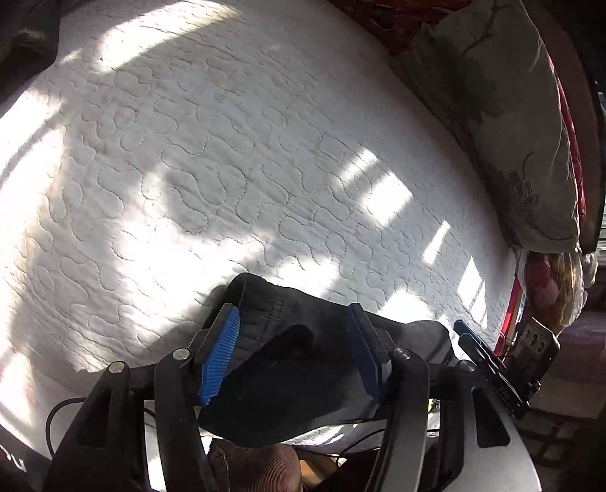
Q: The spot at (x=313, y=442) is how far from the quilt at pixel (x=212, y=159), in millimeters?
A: About 325 millimeters
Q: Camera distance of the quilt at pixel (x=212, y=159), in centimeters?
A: About 14.4 centimeters
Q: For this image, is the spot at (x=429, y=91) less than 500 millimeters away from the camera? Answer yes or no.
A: Yes
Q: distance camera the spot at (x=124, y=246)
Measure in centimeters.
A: About 11.9 centimeters
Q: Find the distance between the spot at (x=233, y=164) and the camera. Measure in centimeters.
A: About 15.1 centimeters
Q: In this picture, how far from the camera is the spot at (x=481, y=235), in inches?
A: About 13.2 inches
